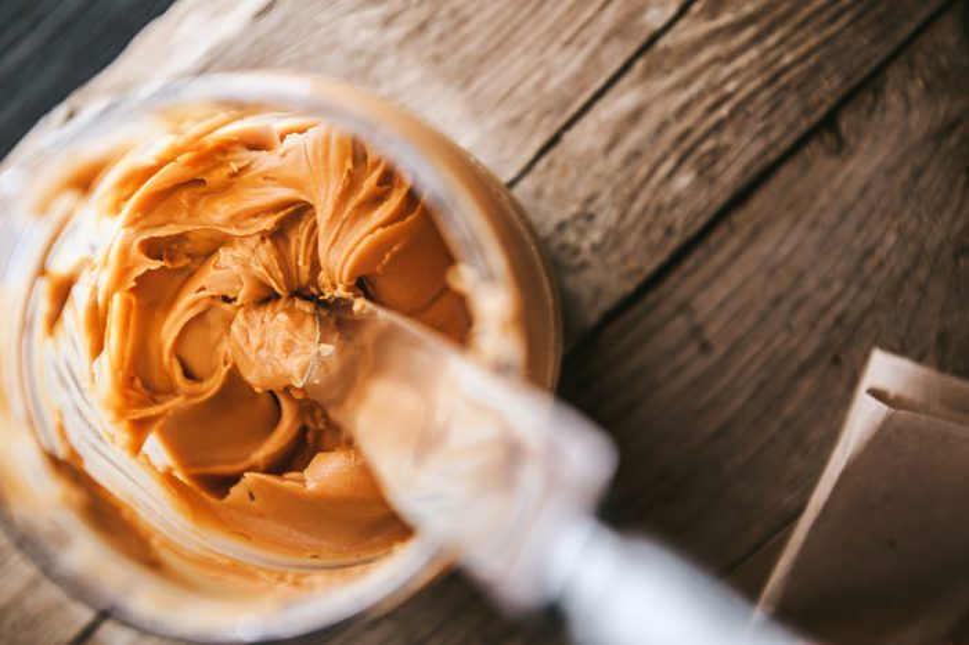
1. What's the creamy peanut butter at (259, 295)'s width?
Best guess: 7.5 centimetres.
